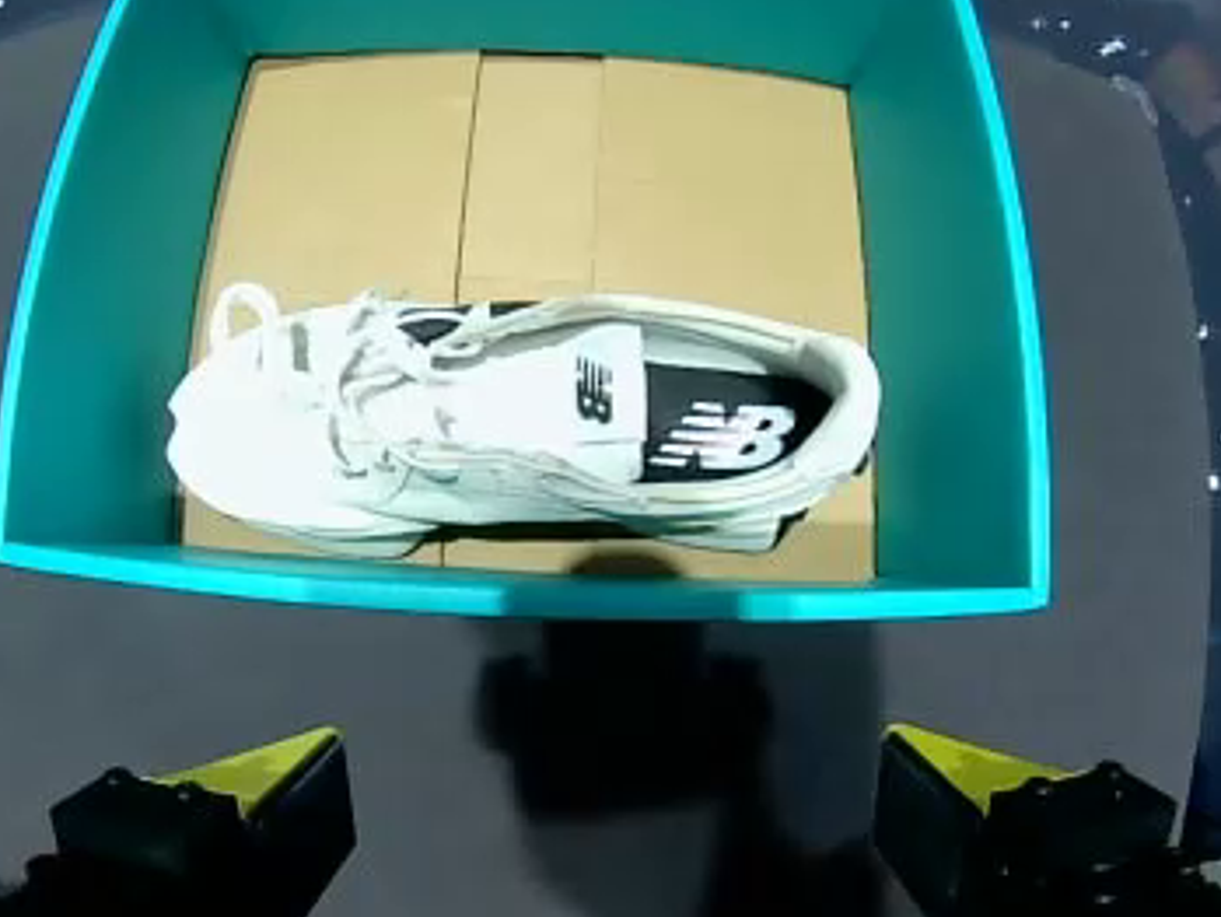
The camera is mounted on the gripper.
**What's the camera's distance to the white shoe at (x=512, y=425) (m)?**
0.247

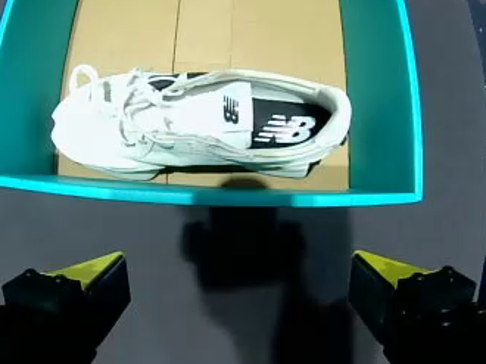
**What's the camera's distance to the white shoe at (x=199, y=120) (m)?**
0.247

